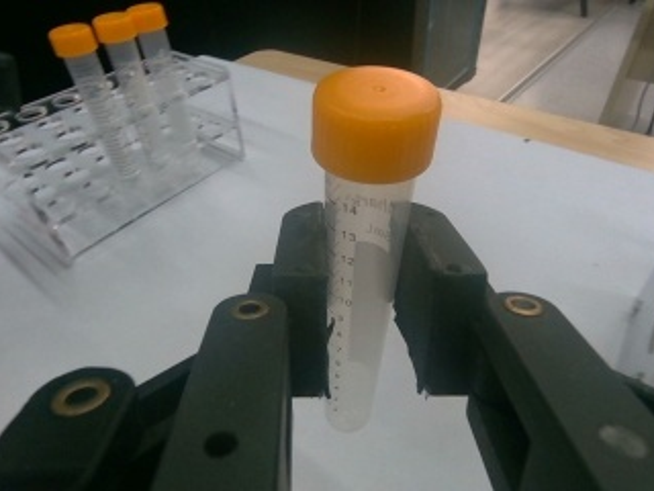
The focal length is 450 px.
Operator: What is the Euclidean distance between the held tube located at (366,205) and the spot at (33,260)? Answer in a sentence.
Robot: The vector from the held tube located at (366,205) to the spot at (33,260) has a length of 28.8 centimetres.
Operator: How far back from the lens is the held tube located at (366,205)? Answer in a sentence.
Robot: From the look of it, the held tube located at (366,205) is 6.8 centimetres from the camera.
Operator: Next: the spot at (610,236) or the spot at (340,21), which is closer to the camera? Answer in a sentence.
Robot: In the comparison between the spot at (610,236) and the spot at (340,21), the closer to the camera is the spot at (610,236).
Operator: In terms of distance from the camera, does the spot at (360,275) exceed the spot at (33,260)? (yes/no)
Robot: no
